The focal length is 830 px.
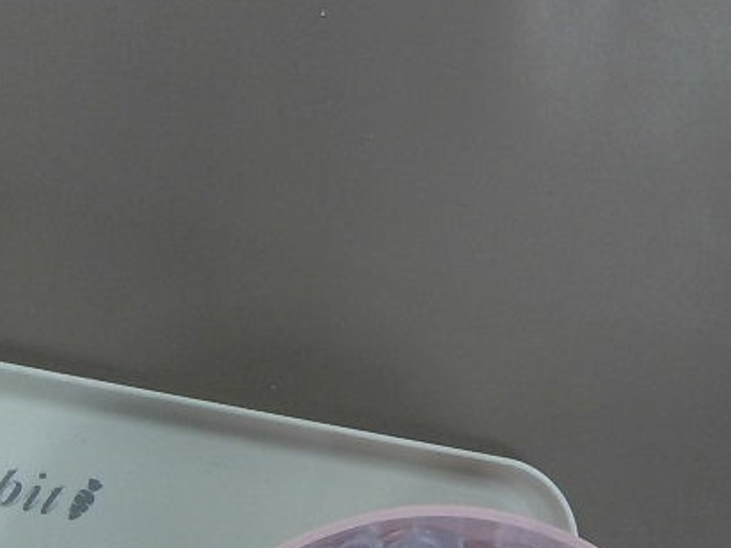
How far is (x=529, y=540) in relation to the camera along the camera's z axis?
0.824ft

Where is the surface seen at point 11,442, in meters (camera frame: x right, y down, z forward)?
(-0.137, 0.066, 0.324)

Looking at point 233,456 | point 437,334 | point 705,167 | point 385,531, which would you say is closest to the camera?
point 385,531

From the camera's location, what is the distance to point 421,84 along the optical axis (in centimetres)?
37.8

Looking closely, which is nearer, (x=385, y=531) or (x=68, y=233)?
(x=385, y=531)

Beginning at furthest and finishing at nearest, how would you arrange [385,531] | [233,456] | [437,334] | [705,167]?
[705,167] → [437,334] → [233,456] → [385,531]

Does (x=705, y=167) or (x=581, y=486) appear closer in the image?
(x=581, y=486)

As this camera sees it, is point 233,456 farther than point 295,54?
No

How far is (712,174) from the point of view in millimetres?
386

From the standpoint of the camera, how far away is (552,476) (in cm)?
34.8

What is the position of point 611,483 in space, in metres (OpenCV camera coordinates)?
(0.107, 0.091, 0.350)

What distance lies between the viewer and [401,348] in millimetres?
352

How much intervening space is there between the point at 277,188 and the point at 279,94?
4.3 cm

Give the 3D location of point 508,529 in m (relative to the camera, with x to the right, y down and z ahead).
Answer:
(0.044, 0.078, 0.247)

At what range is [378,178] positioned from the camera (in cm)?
36.7

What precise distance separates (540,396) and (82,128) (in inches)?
8.91

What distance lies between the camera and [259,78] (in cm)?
37.0

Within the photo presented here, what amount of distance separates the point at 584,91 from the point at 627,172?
0.043 m

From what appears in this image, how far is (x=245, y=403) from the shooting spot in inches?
13.39

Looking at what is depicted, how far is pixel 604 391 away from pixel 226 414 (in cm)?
16.3

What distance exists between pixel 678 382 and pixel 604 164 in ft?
0.346

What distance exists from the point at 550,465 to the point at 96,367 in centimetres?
19.3

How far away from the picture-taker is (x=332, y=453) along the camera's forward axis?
0.337m
